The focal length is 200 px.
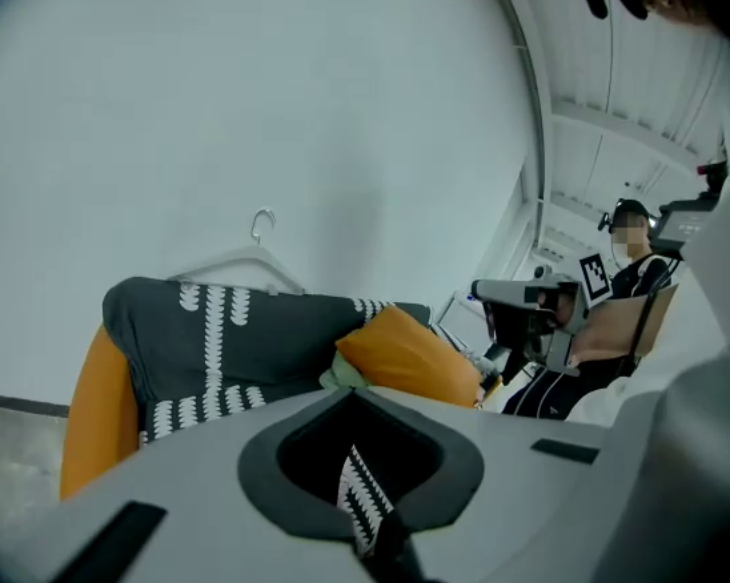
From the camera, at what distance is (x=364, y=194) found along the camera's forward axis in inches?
23.24

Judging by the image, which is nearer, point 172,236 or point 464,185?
point 172,236

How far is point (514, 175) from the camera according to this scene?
113.9 centimetres

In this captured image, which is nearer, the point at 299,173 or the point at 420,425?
the point at 420,425

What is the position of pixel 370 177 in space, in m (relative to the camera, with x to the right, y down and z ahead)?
(0.023, -0.350, 0.571)

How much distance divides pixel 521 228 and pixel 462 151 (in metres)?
2.057

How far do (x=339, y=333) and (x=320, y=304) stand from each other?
0.151 metres

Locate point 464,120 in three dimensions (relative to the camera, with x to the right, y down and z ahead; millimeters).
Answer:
(427, -707, 650)

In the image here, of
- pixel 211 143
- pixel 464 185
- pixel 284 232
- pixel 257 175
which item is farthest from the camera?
pixel 464 185

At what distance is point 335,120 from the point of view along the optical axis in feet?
1.368

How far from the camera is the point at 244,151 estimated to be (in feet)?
1.112

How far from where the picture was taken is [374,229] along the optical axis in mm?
687

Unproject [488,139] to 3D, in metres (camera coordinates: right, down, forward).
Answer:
(0.633, -0.758, 0.792)

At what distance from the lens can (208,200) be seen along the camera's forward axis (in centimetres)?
34.3

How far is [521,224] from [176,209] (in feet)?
9.966

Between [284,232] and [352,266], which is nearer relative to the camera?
[284,232]

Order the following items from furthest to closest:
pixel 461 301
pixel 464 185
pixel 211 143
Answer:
pixel 461 301
pixel 464 185
pixel 211 143

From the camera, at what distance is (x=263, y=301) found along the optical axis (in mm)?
518

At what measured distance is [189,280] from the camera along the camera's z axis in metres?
0.387

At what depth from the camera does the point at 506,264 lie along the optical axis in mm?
2245

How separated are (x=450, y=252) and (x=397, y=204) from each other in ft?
1.791

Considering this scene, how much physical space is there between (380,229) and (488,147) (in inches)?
30.85

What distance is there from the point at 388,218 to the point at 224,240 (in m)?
0.528
